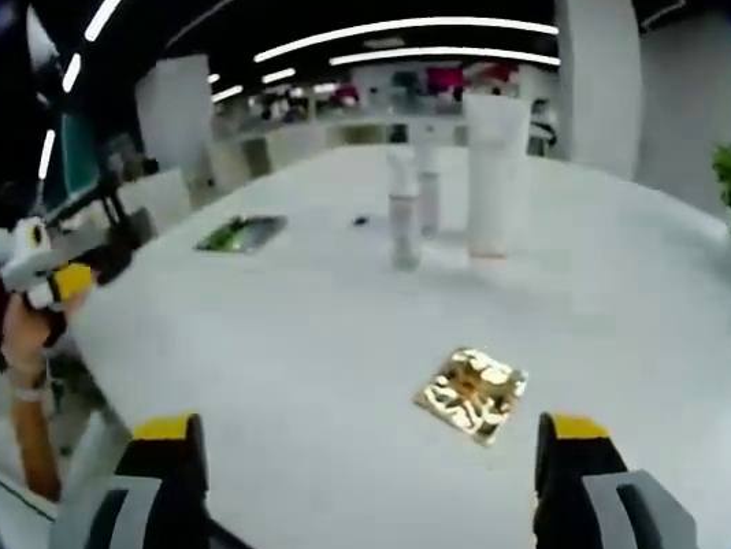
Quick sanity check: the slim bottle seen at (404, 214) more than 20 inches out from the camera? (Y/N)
N.
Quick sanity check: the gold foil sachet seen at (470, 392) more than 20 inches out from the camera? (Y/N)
N.
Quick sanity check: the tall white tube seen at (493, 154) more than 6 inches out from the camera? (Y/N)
Y.
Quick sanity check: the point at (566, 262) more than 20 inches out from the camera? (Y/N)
N.
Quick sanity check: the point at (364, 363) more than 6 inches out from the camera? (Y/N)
Y.
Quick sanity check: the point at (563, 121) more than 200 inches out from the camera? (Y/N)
N.
